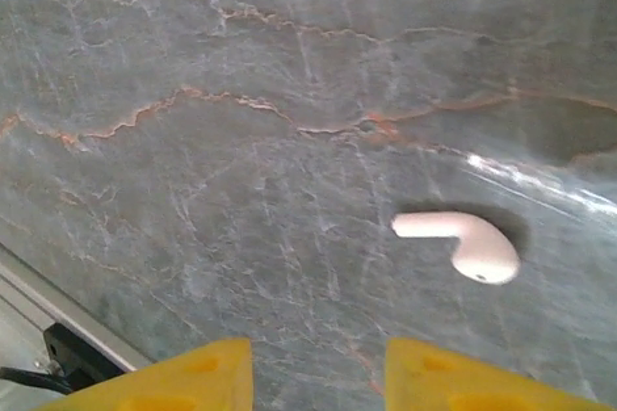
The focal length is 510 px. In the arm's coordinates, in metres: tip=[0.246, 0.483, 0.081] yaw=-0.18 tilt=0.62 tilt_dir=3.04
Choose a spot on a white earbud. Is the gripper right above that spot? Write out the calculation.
White earbud: at (486, 258)
Going straight down, the gripper lands at: (442, 219)
Offset right in the image ≈ 0.013 m
Offset up in the image ≈ -0.005 m
Image right, in the arm's axes = (cos(yaw), sin(yaw)) = (cos(-0.18), sin(-0.18)) = (0.984, -0.179)
Image up, in the arm's axes = (-sin(yaw), cos(yaw)) = (0.179, 0.984)
Move = offset right × image right + offset up × image up = 0.013 × (0.984, -0.179) + (-0.005) × (0.179, 0.984) = (0.012, -0.007) m
New position = tip + move = (0.246, 0.483) + (0.012, -0.007) = (0.258, 0.476) m
Length of the move = √(0.012² + (-0.007)²) = 0.014 m
Lined up (within 0.02 m)? 0.014 < 0.02, so yes
